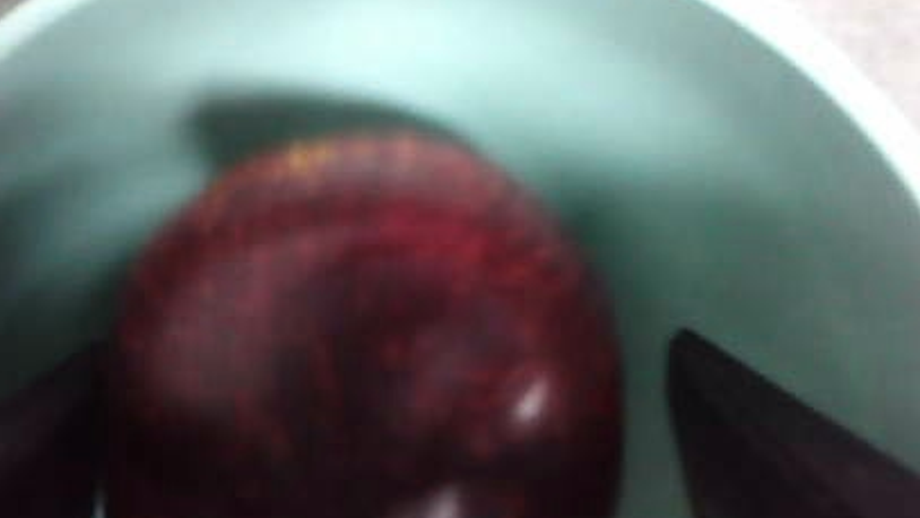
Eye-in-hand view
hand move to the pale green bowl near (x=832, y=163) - Right 4.5 centimetres, up 2.8 centimetres, back 0.5 centimetres.
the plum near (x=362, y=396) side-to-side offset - Left 0.4 centimetres.
